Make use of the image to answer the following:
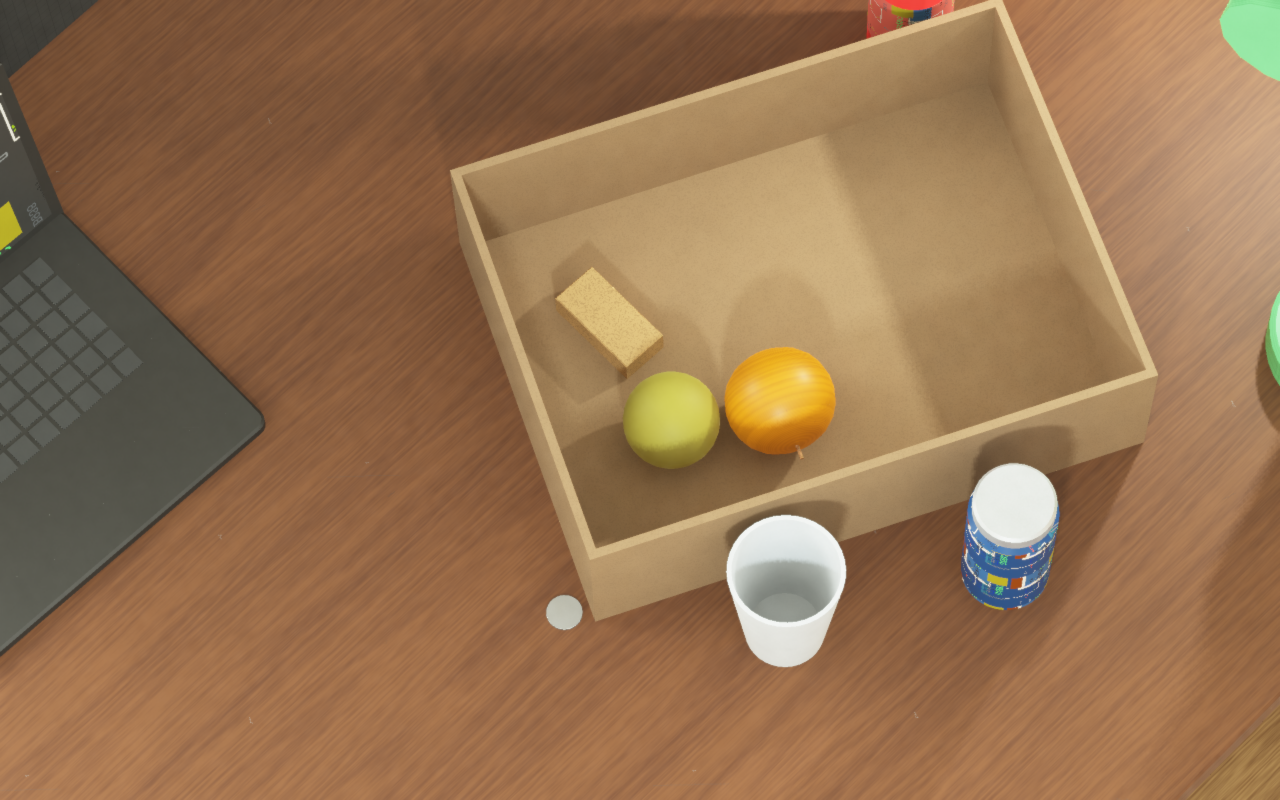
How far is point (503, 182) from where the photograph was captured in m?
3.222

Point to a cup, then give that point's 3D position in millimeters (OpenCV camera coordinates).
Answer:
(785, 587), at (99, 128, 3185)

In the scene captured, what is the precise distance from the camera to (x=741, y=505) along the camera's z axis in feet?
10.149

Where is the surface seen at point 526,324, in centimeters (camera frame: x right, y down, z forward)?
(-7.9, -5.3, 327.4)

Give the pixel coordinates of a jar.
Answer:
[1009,536]

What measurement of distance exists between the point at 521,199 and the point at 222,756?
0.440 metres

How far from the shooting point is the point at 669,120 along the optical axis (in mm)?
3220

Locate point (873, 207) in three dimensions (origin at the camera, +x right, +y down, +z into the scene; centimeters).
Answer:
(16.5, -13.6, 330.3)

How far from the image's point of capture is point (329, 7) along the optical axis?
3.375m

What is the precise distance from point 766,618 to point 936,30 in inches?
16.67

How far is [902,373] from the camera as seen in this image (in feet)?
10.675

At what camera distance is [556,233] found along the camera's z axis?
129.92 inches

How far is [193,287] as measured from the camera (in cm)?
329.3

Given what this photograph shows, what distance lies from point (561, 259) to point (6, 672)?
0.483 metres

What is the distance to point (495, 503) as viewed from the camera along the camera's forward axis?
3.226 meters

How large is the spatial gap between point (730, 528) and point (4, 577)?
50.3 cm
